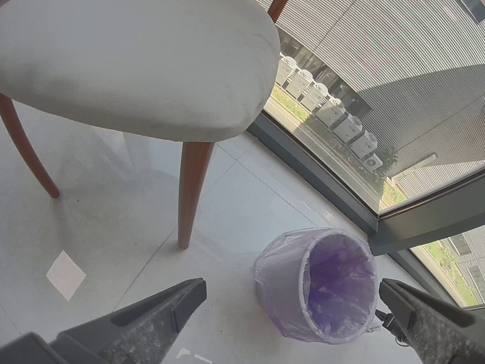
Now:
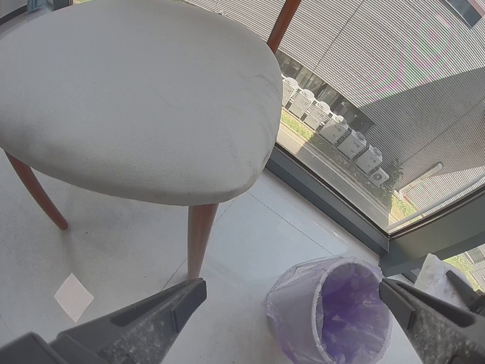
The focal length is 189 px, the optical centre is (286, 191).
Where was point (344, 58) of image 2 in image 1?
[347, 40]
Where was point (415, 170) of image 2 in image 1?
[409, 158]
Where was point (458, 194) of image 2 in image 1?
[450, 184]
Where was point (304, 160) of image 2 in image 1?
[299, 137]
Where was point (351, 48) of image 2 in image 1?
[353, 30]
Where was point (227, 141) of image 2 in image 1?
[224, 85]
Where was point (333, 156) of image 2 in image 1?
[328, 139]
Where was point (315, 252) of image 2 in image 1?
[305, 229]
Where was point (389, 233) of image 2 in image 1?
[378, 213]
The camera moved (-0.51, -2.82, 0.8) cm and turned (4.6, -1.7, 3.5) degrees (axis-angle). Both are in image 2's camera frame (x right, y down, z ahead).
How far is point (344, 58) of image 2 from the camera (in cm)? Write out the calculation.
In image 1: (347, 40)
Lens distortion: too large to triangulate
Estimated depth: about 45.9 cm
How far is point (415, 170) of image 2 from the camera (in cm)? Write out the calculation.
In image 1: (409, 158)
Lens distortion: too large to triangulate
Estimated depth: about 57.1 cm
